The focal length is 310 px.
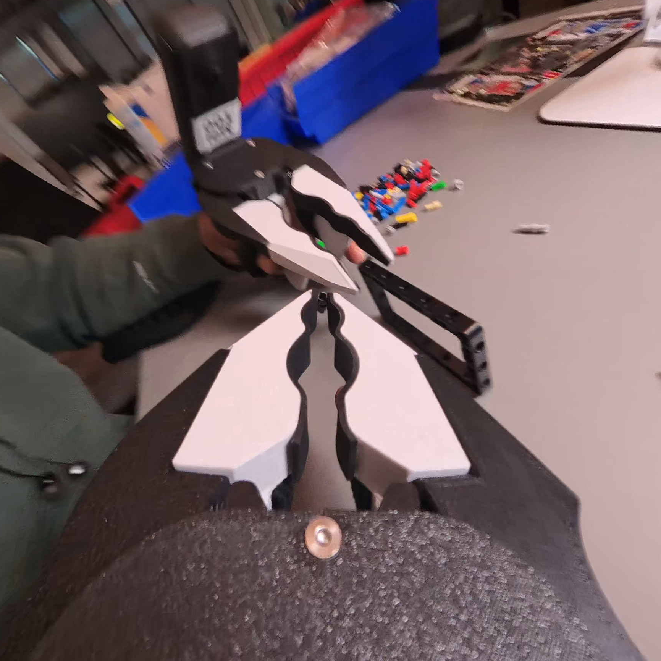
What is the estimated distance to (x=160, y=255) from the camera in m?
0.32

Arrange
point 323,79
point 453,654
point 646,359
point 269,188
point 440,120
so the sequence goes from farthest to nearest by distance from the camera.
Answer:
point 323,79
point 440,120
point 269,188
point 646,359
point 453,654

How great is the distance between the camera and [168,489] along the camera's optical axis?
0.197 ft

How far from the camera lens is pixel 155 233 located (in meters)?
0.32

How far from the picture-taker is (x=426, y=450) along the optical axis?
6.8cm

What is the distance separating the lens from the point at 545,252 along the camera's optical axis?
20.2 cm

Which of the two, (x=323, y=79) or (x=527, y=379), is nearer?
(x=527, y=379)

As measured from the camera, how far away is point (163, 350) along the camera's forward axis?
342 millimetres

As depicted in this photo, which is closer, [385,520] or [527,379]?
[385,520]

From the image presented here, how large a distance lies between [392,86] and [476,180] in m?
0.39

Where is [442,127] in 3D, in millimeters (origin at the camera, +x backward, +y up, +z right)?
(-382, 256, 140)

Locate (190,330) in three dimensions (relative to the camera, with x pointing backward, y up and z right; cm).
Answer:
(-34.4, 0.0, -15.9)

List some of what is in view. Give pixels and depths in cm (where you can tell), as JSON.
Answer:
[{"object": "printed instruction sheet", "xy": [534, 58], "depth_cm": 38.9}, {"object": "small black pin", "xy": [321, 297]}]

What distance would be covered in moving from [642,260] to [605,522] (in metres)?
0.14

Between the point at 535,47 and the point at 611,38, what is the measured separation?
9.8 centimetres

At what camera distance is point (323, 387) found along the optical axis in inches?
8.41

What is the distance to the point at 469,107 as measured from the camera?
1.262 ft

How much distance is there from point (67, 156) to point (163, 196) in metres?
5.66
